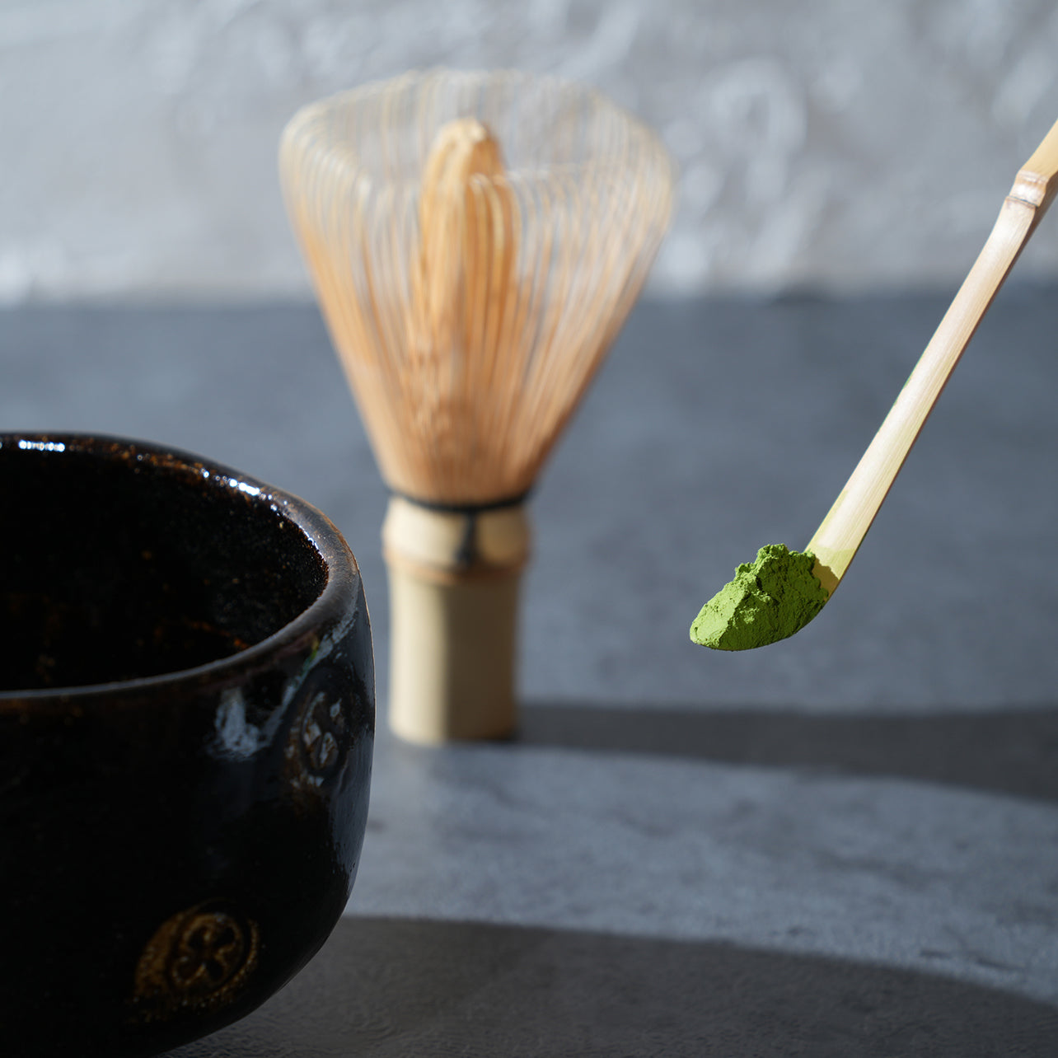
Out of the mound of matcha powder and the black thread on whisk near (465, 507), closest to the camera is the mound of matcha powder.
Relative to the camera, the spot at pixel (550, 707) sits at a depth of 401 millimetres.
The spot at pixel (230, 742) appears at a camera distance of 252 millimetres.
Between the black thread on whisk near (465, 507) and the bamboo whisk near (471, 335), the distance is 33 millimetres.
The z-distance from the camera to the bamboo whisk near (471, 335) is 359 millimetres.
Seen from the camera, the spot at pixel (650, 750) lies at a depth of 386 millimetres.
